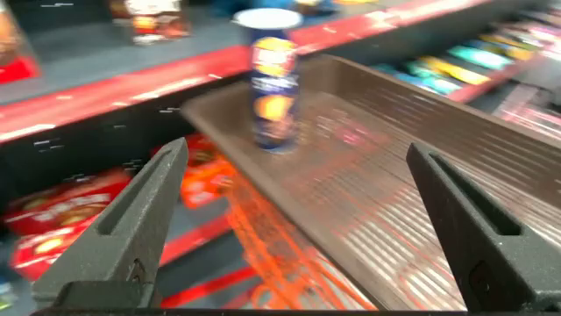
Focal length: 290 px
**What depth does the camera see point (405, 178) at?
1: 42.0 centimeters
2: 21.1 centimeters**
1

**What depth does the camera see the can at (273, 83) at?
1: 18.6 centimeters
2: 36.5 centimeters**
2

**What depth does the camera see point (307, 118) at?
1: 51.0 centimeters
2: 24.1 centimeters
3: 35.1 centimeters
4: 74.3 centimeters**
1

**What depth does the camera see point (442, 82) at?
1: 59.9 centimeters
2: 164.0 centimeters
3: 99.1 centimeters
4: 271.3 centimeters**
3

